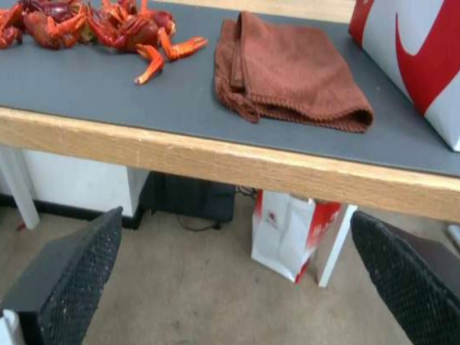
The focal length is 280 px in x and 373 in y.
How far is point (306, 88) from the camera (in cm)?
24.7
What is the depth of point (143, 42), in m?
0.318
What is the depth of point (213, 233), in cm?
117.2
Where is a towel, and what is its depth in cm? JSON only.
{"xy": [284, 73], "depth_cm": 27.3}
